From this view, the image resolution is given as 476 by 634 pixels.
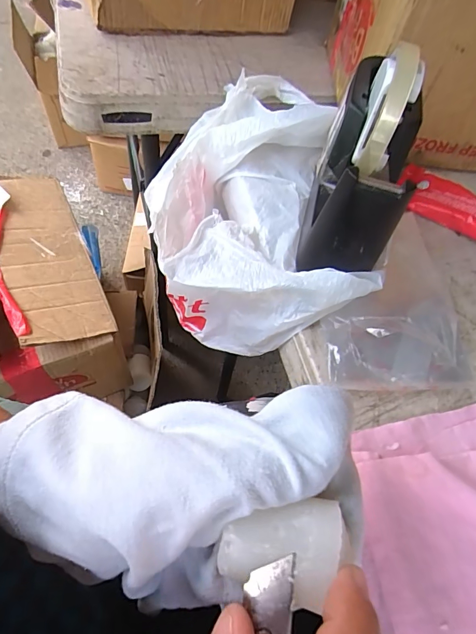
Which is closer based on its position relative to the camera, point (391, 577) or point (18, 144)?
point (391, 577)

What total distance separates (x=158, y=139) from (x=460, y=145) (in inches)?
13.99

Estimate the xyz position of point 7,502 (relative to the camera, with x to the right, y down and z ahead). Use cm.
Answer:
(-10.6, 8.5, 17.5)

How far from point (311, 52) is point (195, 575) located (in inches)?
24.52

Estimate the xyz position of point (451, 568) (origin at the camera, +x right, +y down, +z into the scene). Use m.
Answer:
(0.123, 0.145, 0.219)

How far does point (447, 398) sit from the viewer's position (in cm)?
27.9

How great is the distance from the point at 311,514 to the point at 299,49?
600 millimetres

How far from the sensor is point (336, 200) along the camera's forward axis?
0.25 m

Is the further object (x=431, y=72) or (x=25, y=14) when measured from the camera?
(x=25, y=14)

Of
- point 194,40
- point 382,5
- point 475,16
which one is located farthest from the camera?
point 194,40

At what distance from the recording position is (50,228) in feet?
2.10

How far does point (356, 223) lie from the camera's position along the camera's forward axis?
26.0 cm

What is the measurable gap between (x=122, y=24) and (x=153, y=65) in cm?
7.9

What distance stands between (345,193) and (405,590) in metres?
0.24

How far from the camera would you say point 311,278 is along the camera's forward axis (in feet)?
0.91

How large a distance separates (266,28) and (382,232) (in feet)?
1.48

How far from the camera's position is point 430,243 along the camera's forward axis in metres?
0.36

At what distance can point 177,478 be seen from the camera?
0.465ft

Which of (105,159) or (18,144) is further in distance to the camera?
(18,144)

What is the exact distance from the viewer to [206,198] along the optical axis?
41.2cm

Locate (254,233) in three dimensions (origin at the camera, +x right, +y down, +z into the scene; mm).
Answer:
(15, -75, 343)

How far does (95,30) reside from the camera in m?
0.48

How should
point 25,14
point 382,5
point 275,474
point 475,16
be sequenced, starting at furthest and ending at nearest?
1. point 25,14
2. point 382,5
3. point 475,16
4. point 275,474
